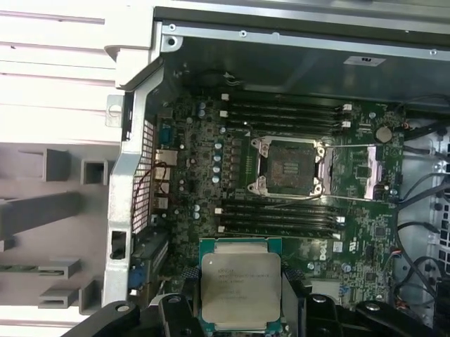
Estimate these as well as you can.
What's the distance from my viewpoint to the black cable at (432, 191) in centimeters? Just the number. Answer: 29.7
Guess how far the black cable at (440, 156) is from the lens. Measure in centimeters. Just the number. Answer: 36.0
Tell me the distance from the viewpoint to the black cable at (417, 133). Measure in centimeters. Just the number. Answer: 36.2
